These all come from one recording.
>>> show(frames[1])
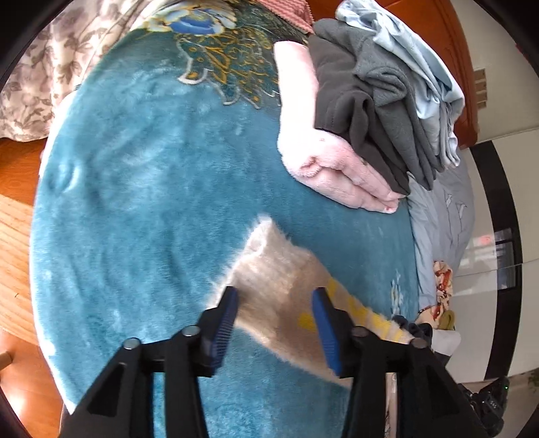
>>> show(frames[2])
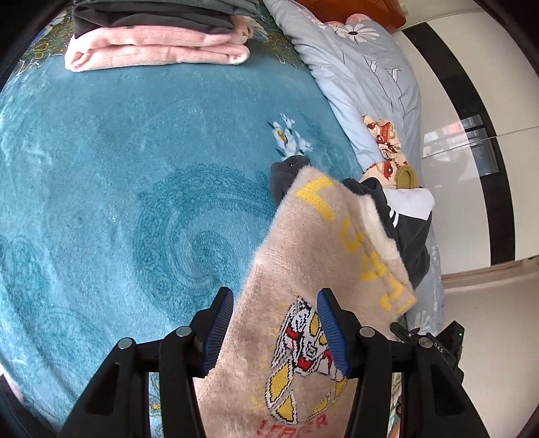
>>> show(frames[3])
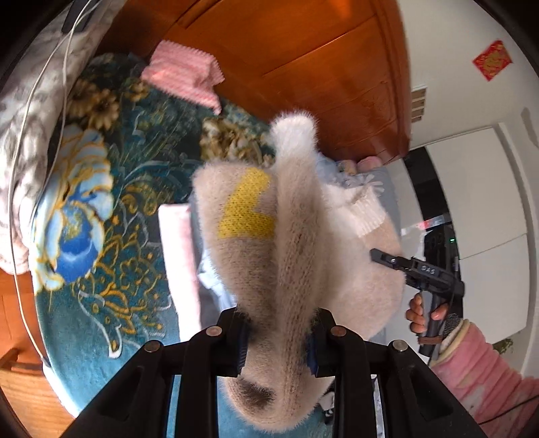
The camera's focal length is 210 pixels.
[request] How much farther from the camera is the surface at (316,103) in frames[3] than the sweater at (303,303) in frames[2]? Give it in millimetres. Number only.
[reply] 336
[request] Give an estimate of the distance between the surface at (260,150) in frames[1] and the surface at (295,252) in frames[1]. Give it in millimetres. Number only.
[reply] 96
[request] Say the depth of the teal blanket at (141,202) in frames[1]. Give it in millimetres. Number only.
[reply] 105
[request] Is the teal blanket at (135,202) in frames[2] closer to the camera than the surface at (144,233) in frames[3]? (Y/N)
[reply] Y
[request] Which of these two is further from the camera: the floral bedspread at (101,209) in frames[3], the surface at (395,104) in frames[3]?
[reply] surface at (395,104) in frames[3]
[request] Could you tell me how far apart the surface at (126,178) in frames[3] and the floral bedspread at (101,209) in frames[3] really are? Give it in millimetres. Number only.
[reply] 61
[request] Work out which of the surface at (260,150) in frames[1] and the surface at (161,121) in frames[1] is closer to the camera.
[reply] surface at (161,121) in frames[1]
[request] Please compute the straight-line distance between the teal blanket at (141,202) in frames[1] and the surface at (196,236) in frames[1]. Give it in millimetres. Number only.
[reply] 42
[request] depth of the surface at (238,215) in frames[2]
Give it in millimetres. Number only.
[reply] 232
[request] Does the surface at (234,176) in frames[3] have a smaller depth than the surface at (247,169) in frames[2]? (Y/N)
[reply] Y
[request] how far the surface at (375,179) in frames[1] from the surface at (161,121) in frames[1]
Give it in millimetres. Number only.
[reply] 237
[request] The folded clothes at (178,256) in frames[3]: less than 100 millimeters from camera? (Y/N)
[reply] N
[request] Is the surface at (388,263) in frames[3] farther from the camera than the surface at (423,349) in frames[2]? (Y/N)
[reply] Y
